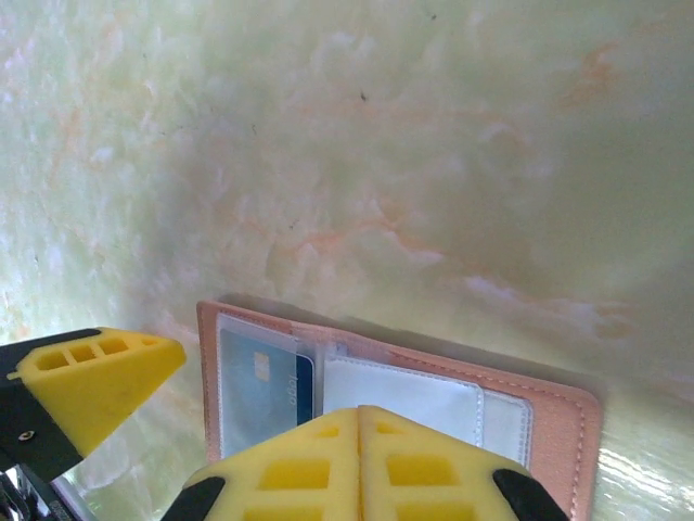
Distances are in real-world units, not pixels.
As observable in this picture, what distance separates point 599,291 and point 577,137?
38 millimetres

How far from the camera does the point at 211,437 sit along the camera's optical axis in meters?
0.206

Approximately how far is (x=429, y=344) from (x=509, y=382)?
2.5 cm

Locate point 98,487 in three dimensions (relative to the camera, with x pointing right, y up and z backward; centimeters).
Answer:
(-18.7, -16.8, -31.0)

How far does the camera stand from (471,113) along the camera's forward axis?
116 mm

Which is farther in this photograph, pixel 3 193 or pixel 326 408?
pixel 3 193

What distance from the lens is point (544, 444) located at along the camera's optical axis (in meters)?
0.114

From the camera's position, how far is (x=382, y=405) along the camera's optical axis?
5.58 inches

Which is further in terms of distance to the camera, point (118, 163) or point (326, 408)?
point (118, 163)

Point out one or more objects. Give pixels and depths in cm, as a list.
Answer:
- holder (553,418): 11.2 cm

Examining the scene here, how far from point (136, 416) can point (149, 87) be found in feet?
0.628

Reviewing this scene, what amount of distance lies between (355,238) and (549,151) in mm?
65

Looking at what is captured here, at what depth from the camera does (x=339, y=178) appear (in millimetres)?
145

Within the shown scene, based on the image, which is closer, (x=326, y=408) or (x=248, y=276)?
(x=326, y=408)

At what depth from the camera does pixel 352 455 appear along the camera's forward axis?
0.069 meters

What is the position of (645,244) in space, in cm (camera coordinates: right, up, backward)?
(6.8, 0.4, -9.6)

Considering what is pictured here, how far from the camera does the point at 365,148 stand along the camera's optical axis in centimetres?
13.8

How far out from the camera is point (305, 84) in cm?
15.0
